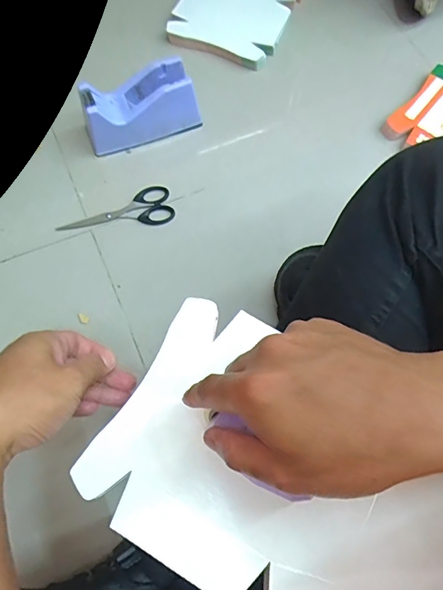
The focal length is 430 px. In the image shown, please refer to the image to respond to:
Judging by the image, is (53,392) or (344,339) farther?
(53,392)

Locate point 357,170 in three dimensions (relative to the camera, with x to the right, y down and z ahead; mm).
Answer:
(196, -180, 624)

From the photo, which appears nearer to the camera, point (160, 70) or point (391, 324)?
point (391, 324)

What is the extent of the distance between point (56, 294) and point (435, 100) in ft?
1.95

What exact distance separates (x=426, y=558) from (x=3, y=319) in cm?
48.6

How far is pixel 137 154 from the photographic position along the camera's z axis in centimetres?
63.2

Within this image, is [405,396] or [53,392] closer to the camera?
[405,396]

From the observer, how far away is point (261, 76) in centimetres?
68.0

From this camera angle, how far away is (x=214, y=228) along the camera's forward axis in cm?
58.5

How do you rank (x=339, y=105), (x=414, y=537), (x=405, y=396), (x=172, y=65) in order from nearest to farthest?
(x=405, y=396)
(x=414, y=537)
(x=172, y=65)
(x=339, y=105)

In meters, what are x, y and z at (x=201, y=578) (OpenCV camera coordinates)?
(-0.013, 0.182, 0.278)

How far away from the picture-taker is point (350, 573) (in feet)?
0.93

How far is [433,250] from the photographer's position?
1.070ft

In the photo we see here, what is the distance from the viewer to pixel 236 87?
675 millimetres

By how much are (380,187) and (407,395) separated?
0.21 m

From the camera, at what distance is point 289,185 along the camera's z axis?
62.3 cm

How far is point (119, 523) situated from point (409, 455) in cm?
19.6

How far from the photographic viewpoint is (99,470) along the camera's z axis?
299mm

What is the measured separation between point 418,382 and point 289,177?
18.97 inches

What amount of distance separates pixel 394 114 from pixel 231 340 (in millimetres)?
481

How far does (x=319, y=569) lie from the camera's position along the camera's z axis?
28.2 centimetres

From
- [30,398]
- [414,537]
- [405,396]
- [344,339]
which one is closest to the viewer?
[405,396]

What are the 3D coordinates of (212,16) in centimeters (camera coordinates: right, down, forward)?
(-1.6, -49.1, 76.0)
